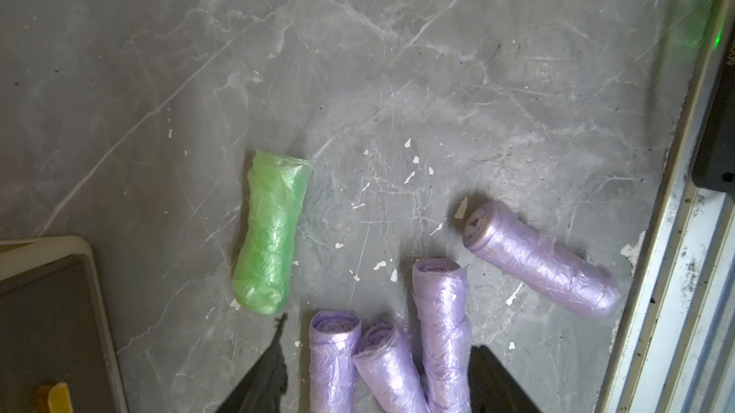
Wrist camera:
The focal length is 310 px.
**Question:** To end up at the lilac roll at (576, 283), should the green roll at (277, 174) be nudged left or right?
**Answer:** right

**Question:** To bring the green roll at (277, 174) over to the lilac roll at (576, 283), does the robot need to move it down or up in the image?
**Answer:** down

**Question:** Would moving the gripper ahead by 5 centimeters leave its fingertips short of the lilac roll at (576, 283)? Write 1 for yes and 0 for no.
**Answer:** 1

